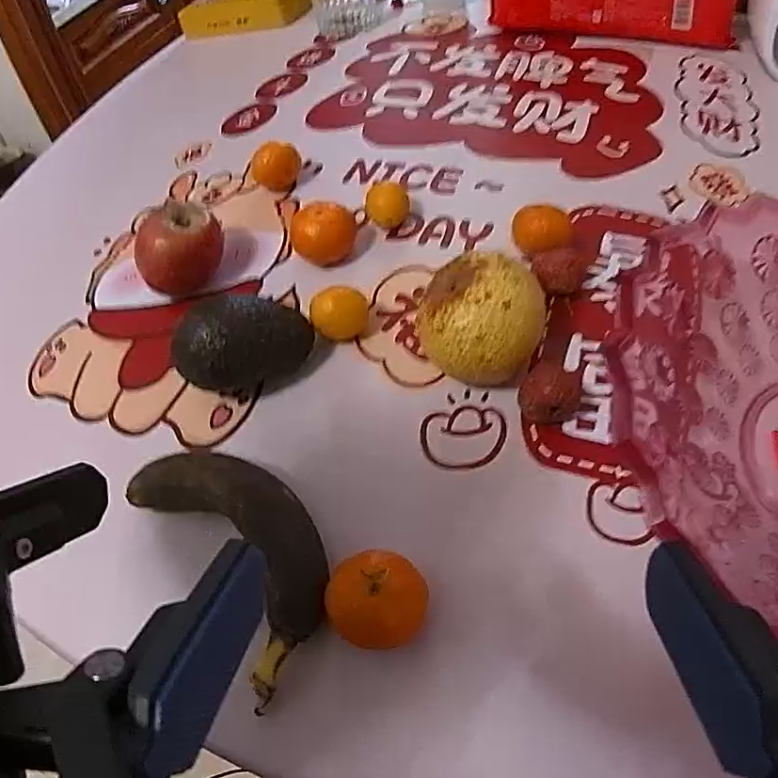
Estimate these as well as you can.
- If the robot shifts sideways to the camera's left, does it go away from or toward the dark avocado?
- Toward.
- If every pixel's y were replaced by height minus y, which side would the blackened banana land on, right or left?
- Left.
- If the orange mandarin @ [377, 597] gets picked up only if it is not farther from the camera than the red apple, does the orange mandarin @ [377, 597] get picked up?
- Yes.
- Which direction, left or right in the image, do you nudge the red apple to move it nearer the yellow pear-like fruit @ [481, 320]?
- Right.
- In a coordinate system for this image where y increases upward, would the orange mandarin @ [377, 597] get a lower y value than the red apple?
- Yes.
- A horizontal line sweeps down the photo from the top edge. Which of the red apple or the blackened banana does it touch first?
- The red apple.
